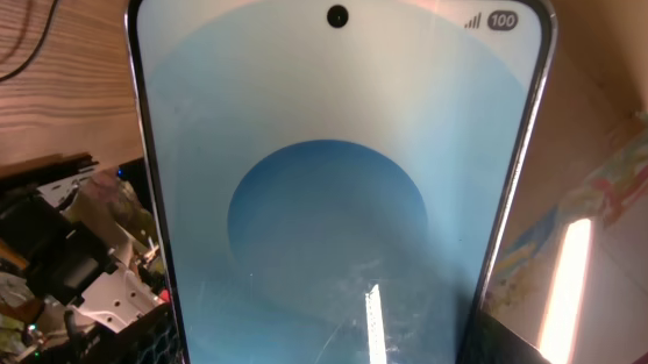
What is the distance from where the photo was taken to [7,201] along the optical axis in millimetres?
431

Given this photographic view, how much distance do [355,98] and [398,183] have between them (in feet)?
0.06

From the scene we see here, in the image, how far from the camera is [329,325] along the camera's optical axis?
90 mm

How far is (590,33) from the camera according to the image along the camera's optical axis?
2.503 ft

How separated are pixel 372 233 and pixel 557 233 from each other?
143.30 inches

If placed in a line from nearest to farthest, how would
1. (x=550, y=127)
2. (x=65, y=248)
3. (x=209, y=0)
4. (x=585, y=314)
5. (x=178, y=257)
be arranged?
1. (x=209, y=0)
2. (x=178, y=257)
3. (x=65, y=248)
4. (x=550, y=127)
5. (x=585, y=314)

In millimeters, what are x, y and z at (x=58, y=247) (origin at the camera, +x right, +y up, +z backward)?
(-313, -77, -440)

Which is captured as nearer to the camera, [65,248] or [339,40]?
[339,40]

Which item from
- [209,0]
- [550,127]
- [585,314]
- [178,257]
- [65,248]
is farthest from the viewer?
[585,314]

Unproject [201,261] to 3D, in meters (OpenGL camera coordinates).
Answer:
(-0.027, -0.018, -0.084)

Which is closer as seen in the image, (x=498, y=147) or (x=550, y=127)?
(x=498, y=147)

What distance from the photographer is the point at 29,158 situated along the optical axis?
0.45 m

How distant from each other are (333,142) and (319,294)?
3.7 cm

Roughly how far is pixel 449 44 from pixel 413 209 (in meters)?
0.03

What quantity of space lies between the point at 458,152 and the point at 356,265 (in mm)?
32

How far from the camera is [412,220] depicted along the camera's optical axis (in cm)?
7.8

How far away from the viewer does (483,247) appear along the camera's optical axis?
79 millimetres

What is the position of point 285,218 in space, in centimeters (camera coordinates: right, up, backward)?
(-0.8, -0.8, -7.9)

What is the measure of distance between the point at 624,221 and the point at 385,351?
3.75 metres

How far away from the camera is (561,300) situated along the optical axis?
275.2 centimetres

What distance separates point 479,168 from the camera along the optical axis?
7.2cm

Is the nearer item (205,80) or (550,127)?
(205,80)

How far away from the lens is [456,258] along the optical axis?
81mm
